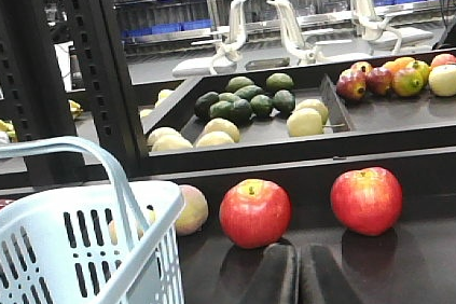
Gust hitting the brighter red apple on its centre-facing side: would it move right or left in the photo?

right

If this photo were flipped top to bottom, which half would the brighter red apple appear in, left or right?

right

